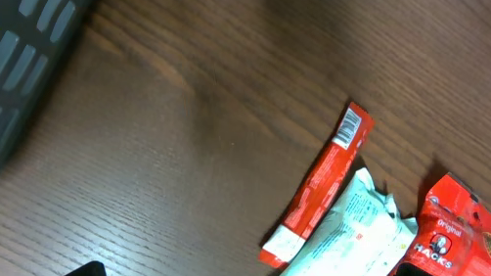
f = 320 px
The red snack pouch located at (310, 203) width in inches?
1.1 inches

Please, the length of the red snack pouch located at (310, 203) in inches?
6.1 inches

